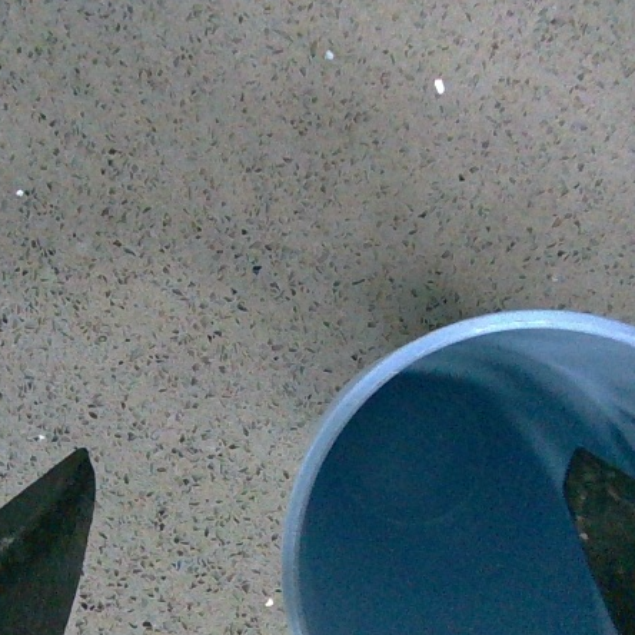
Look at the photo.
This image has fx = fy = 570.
measured fingertip distance to the blue cup (cm): 10.3
